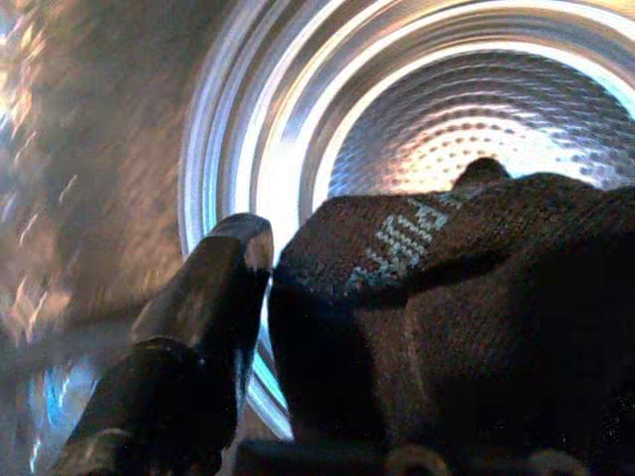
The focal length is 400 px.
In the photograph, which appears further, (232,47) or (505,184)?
(232,47)

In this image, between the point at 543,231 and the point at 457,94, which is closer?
the point at 543,231

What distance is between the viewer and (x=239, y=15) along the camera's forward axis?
16.08 inches

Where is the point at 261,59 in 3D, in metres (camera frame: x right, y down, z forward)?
(-0.058, -0.186, 0.429)

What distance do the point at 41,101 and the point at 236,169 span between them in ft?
0.623

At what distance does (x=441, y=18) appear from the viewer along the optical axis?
393 millimetres

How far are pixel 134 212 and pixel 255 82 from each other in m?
0.187

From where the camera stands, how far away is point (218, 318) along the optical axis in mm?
63

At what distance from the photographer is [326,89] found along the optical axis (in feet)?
1.456

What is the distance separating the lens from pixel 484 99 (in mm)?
407

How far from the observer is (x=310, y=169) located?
465 millimetres

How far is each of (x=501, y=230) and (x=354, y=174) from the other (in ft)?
1.328

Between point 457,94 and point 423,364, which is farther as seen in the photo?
point 457,94

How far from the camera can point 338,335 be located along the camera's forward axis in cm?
7.9

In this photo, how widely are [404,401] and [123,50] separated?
0.424m

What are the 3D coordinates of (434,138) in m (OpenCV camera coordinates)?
(0.126, -0.101, 0.428)

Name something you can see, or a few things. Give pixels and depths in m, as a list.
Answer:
- dark knitted garment [467, 297]: 0.067 m

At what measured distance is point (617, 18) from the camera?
1.117 ft
